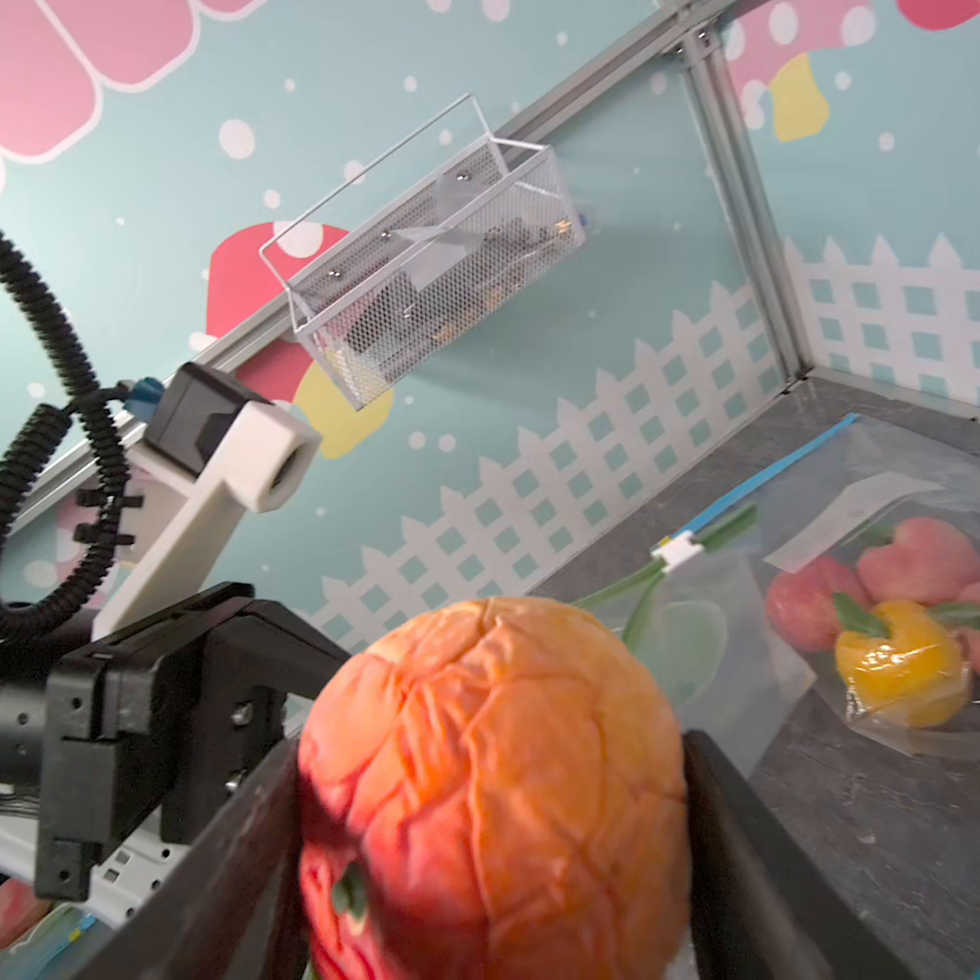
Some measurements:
> Which direction, left or right, would a camera pan that heads away from the yellow fruit at (908,675)?
Left
> Is a rightward sweep from the image centre the one that risks meeting the yellow fruit at (908,675)?
Yes
